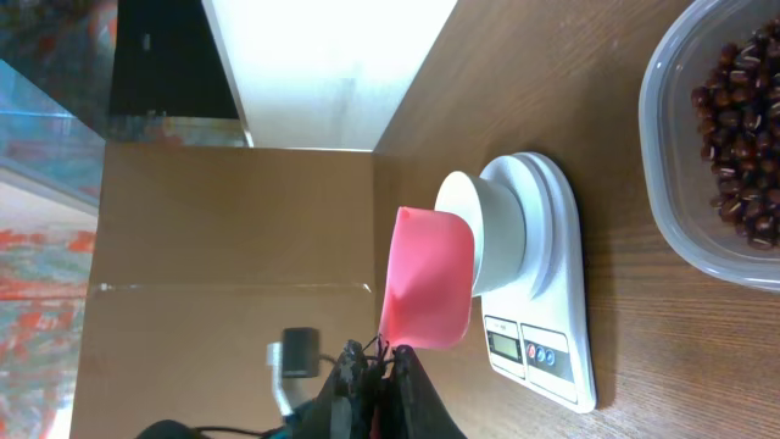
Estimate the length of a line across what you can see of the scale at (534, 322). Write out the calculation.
True size ~ 21.5 cm
Edges: (519, 154), (542, 394)
Apparent size = sqrt((542 - 519)**2 + (394 - 154)**2) = 241 px
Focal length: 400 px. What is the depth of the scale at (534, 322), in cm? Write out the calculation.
Depth = focal length * true size / apparent size = 400 * 21.5 / 241 = 35.7 cm
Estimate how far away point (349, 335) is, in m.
1.127
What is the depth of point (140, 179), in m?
1.110
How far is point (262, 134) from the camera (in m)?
1.095
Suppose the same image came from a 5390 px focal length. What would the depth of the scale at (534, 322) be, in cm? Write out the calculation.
Depth = focal length * true size / apparent size = 5390 * 21.5 / 241 = 480.9 cm
